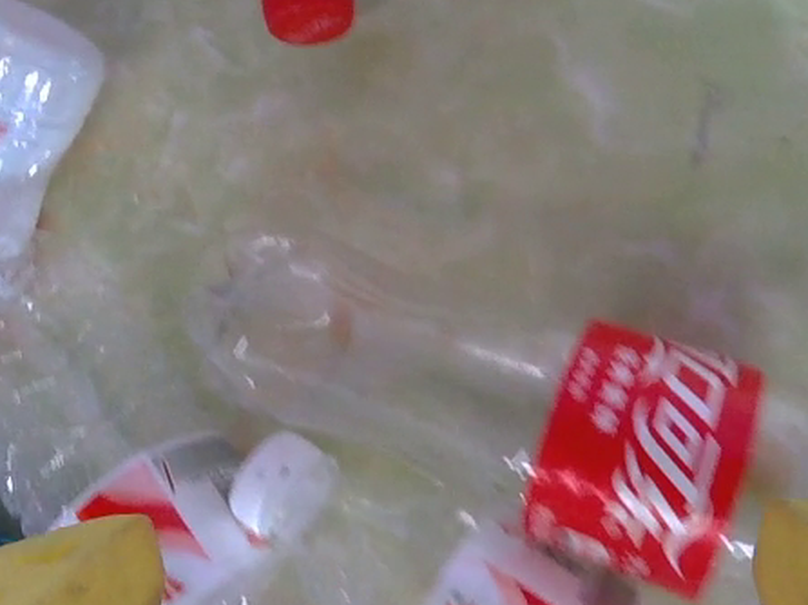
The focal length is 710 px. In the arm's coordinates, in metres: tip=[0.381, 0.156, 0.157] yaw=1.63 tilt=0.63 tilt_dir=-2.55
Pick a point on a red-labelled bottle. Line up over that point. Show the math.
Red-labelled bottle: at (645, 446)
Where the gripper would land: (573, 450)
Offset right in the image ~ 0.016 m
Offset up in the image ~ 0.001 m
Image right, in the arm's axes = (cos(yaw), sin(yaw)) = (cos(1.63), sin(1.63)) = (-0.059, 0.998)
Image up, in the arm's axes = (-sin(yaw), cos(yaw)) = (-0.998, -0.059)
Move = offset right * image right + offset up * image up = 0.016 * (-0.059, 0.998) + 0.001 * (-0.998, -0.059) = (-0.002, 0.016) m
Goal = tip + move = (0.381, 0.156) + (-0.002, 0.016) = (0.379, 0.172) m
Length of the move = sqrt((-0.002)**2 + 0.016**2) = 0.016 m
Lined up to begin with (within 0.02 m)? 0.016 < 0.02, so yes
